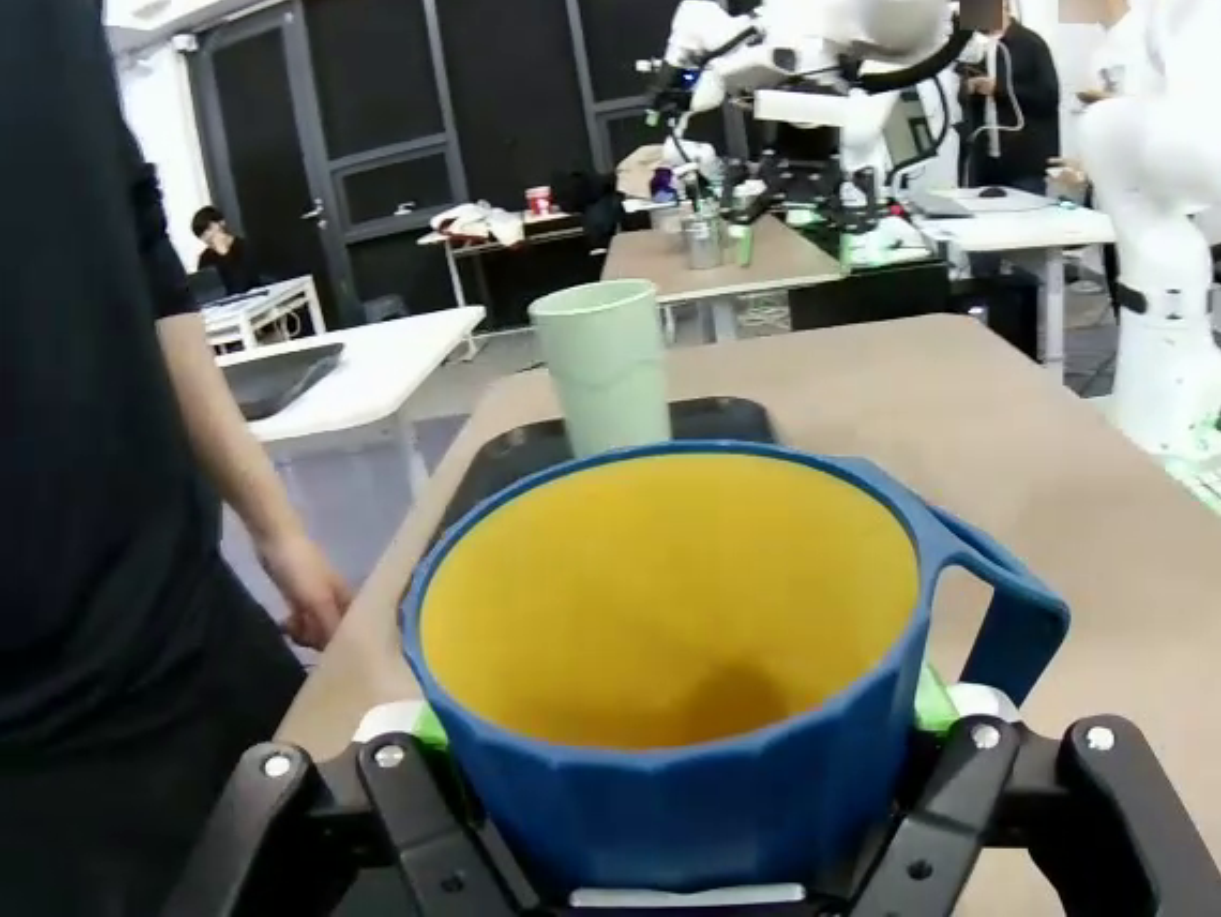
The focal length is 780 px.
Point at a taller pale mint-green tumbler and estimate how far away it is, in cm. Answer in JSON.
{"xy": [596, 328], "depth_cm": 49.1}
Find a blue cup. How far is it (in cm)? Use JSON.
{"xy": [665, 639], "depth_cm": 14.0}
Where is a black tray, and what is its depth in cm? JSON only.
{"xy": [725, 414], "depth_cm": 70.3}
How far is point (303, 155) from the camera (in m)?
4.412
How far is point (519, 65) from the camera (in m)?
4.330
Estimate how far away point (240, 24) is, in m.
4.058
